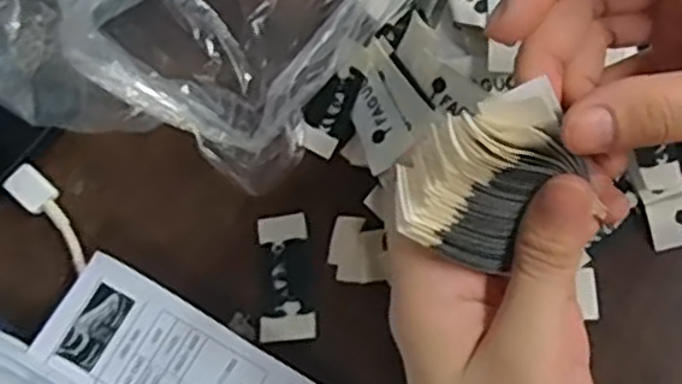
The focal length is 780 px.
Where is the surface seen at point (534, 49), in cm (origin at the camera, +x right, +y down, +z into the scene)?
(5.3, -3.9, 20.7)

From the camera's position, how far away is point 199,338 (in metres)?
0.28

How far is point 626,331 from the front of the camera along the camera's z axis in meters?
0.28

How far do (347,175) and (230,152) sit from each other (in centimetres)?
4.4

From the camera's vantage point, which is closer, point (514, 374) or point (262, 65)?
point (514, 374)

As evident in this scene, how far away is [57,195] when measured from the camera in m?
0.33

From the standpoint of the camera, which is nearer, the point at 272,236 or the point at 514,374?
the point at 514,374

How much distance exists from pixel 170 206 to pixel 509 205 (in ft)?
0.54

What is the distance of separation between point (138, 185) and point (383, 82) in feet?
0.35

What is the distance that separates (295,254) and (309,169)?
0.111ft

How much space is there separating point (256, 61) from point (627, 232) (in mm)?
163

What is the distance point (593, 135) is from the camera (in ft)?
0.61

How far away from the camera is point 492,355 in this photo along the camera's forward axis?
204 mm

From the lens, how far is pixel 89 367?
0.29 metres

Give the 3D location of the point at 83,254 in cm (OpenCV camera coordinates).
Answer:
(-9.4, 2.3, 32.5)

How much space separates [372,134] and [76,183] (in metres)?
0.12

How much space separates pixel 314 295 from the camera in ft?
1.00

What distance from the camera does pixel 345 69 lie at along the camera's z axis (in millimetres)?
310

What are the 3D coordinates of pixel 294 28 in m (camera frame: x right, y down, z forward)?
(-0.017, -0.066, 0.321)

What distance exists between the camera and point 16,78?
1.079ft

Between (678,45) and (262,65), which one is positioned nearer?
(678,45)
